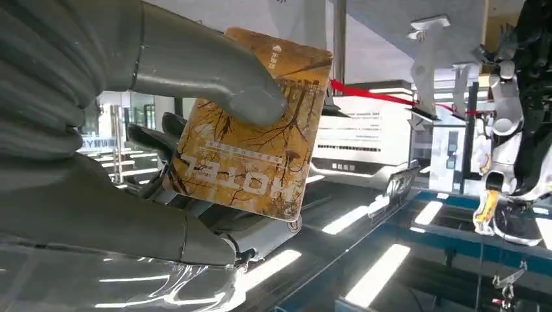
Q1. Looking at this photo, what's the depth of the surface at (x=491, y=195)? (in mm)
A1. 1521 millimeters

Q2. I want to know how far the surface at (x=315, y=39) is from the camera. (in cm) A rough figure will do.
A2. 119 centimeters

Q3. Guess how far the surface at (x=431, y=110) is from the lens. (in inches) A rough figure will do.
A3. 114 inches

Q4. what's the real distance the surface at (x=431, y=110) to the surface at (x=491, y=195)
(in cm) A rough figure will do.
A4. 159 centimeters

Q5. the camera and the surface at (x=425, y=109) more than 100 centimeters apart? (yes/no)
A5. yes

